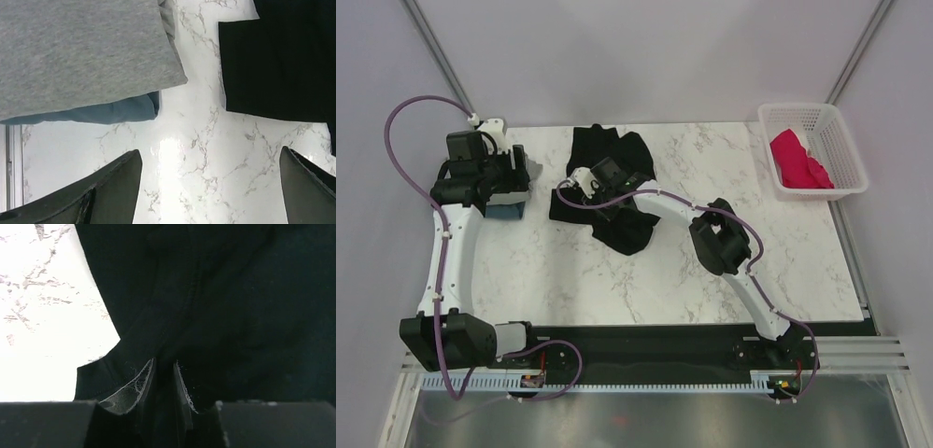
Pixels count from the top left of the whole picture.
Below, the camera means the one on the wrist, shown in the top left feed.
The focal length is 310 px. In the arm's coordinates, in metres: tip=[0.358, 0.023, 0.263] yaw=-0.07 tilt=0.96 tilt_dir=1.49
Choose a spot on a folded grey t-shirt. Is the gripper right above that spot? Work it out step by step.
Folded grey t-shirt: at (48, 14)
Where the gripper would land: (210, 149)
Gap right in the picture: about -0.147 m
Gap up in the picture: about 0.126 m
Picture right, in the arm's axes = (cos(yaw), sin(yaw)) = (cos(-0.07), sin(-0.07)) = (0.998, -0.070)
Picture up, in the arm's axes = (-sin(yaw), cos(yaw)) = (0.070, 0.998)
Move = gap right * picture right + gap up * picture up = -0.147 * (0.998, -0.070) + 0.126 * (0.070, 0.998) = (-0.138, 0.136) m
New position = tip + move = (0.358, 0.023) + (-0.138, 0.136) = (0.220, 0.159) m
Distance to move = sqrt((-0.138)^2 + 0.136^2) = 0.194 m
Lined up (within 0.02 m)? 0.194 >= 0.02, so no
